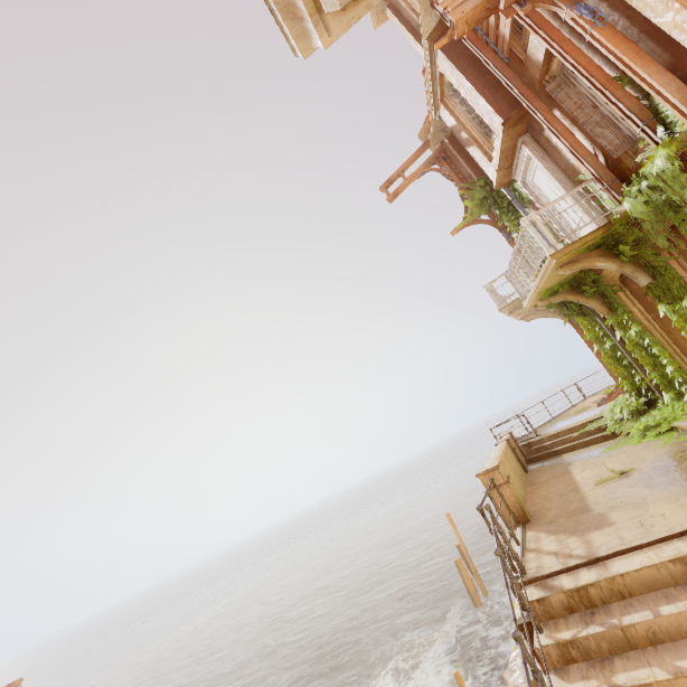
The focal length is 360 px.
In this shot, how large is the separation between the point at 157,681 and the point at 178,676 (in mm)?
4779

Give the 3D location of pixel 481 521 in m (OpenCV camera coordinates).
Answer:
(16.37, 21.16, 42.26)

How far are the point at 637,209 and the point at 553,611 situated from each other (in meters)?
7.01

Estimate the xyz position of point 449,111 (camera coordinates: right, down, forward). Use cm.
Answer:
(364, -797, 1241)

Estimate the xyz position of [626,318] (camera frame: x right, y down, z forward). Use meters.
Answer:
(7.36, -0.65, 9.38)

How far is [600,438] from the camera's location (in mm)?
10869

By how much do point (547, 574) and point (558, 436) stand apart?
9.26 metres

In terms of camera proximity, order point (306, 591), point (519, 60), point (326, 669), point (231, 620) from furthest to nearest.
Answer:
point (231, 620) > point (306, 591) > point (326, 669) > point (519, 60)

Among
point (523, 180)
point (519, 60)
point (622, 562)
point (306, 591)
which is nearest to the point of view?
point (622, 562)

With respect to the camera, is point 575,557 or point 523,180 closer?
point 575,557

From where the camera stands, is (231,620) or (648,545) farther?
(231,620)

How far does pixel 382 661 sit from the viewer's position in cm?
2268

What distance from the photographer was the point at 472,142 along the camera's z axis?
471 inches

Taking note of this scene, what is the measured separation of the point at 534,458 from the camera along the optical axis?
12.8 meters

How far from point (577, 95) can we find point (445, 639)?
2569 cm

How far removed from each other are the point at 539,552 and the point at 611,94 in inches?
313

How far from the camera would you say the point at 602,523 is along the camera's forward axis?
18.3 ft

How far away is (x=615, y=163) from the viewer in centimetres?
768

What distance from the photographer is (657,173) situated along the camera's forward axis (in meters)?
6.03

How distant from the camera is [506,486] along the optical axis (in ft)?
24.3

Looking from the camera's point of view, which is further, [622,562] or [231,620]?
[231,620]

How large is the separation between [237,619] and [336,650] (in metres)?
36.8

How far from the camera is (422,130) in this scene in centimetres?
1530
